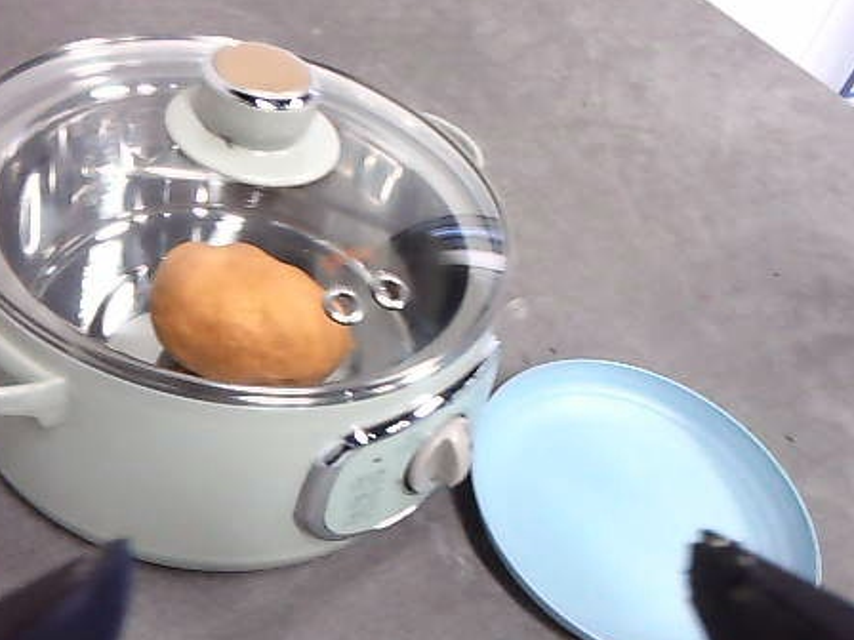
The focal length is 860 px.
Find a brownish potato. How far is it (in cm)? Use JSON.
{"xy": [237, 315], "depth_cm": 37.8}
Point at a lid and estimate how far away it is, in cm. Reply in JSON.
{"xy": [109, 153], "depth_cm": 40.0}
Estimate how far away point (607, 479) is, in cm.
49.6
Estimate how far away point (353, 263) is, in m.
0.462
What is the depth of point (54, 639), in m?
0.106
